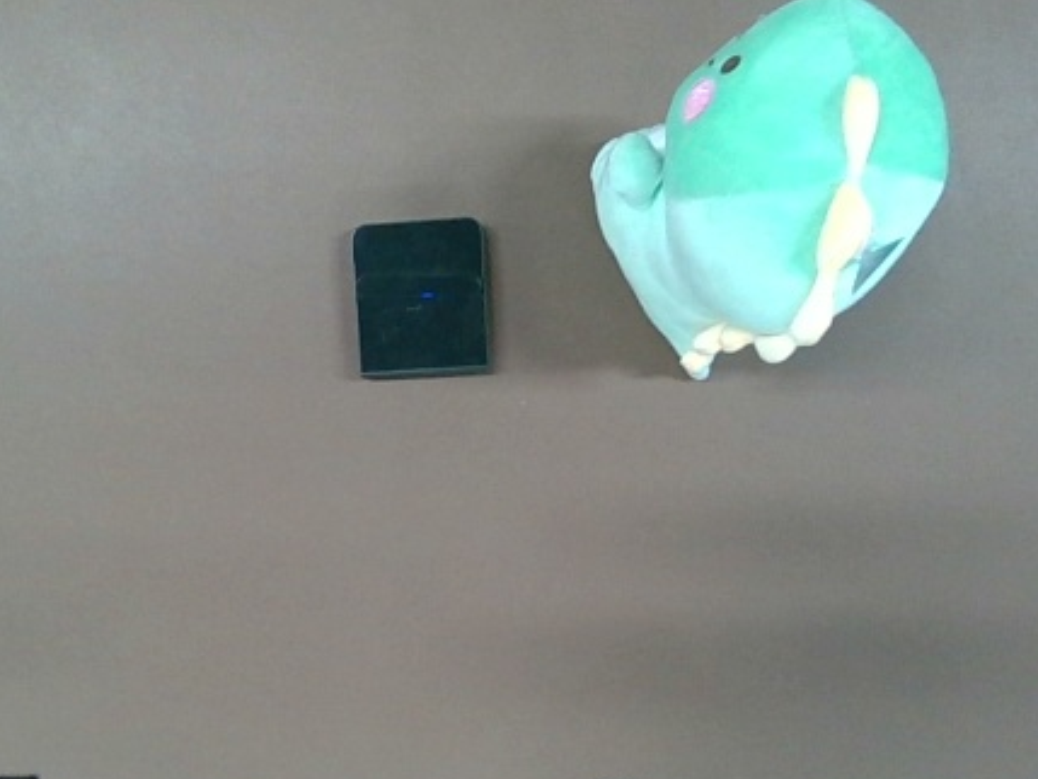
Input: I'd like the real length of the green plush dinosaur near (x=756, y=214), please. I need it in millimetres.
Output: 168 millimetres
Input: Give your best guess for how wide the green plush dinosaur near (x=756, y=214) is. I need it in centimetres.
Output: 10.8 centimetres
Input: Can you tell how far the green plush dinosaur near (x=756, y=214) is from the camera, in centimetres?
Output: 35.1 centimetres
